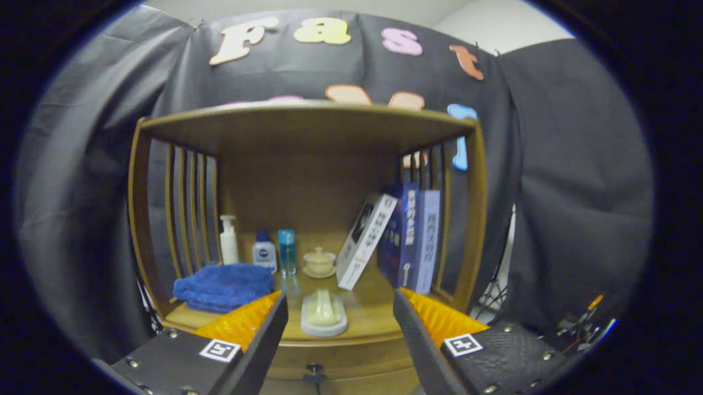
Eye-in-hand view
Operator: quick check: the drawer seen at (335,359) or the cabinet seen at (308,229) closer to cam?
a: the drawer
b: the cabinet
Robot: a
Operator: The pale dish seen at (324,312) is how far from the camera?
a: 43 centimeters
b: 29 centimeters
c: 63 centimeters
Robot: b
Operator: Checking: how far is the spot at (465,286) from my camera right now?
a: 31 centimeters
b: 6 centimeters
c: 14 centimeters
Robot: a
Operator: The cabinet seen at (308,229) from the blue towel seen at (221,286), distance?
a: 131 centimeters
b: 82 centimeters
c: 52 centimeters
d: 32 centimeters
Robot: d
Operator: From the camera's viewpoint, is the blue towel seen at (221,286) closer in than the worktop seen at (369,309)?
a: No
b: Yes
Robot: b
Operator: The pale dish seen at (324,312) from the worktop seen at (369,309), distance?
a: 3 centimeters
b: 11 centimeters
c: 5 centimeters
d: 7 centimeters
Robot: b
Operator: Range to the spot at (231,84)?
a: 101 centimeters
b: 62 centimeters
Robot: b
Operator: Is the spot at (340,75) in excess of 100 centimeters from the lens?
a: Yes
b: No
Robot: b
